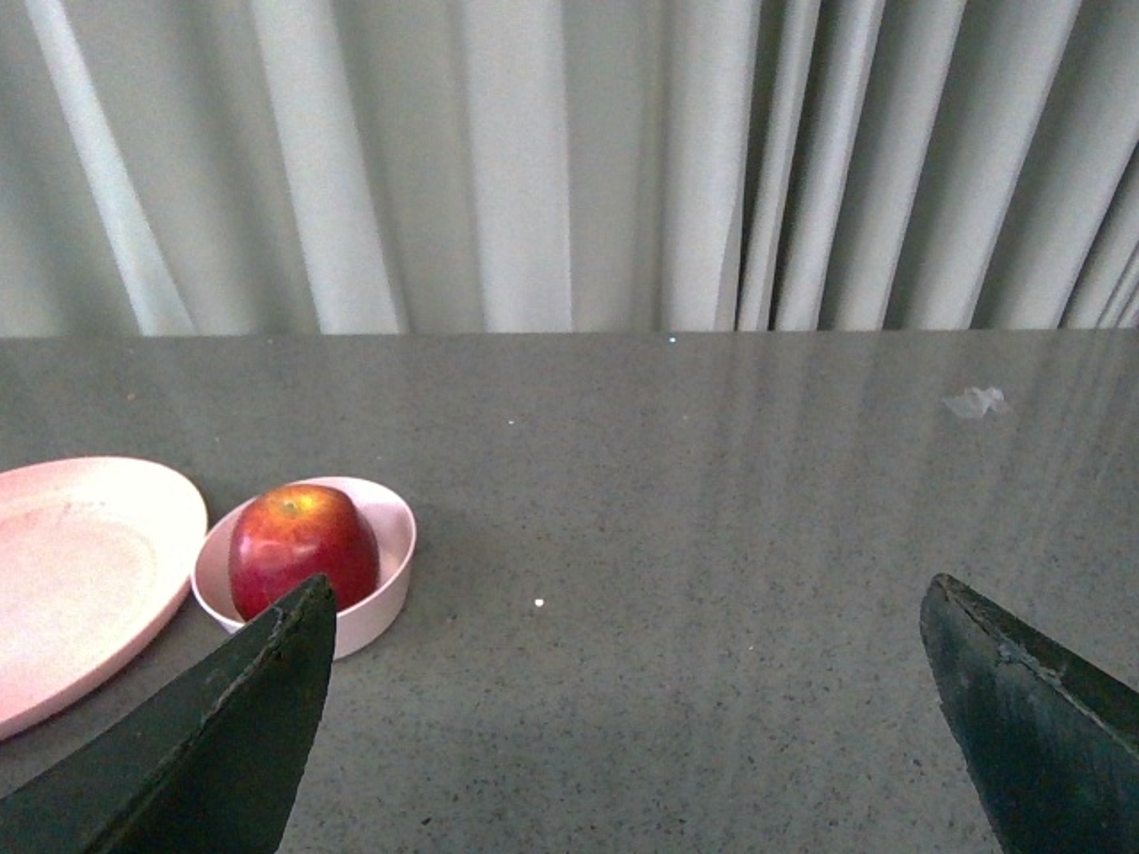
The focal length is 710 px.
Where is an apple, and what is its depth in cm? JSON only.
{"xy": [298, 532], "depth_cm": 35.8}
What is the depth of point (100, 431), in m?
0.58
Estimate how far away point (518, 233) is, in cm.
66.5
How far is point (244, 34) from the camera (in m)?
0.59
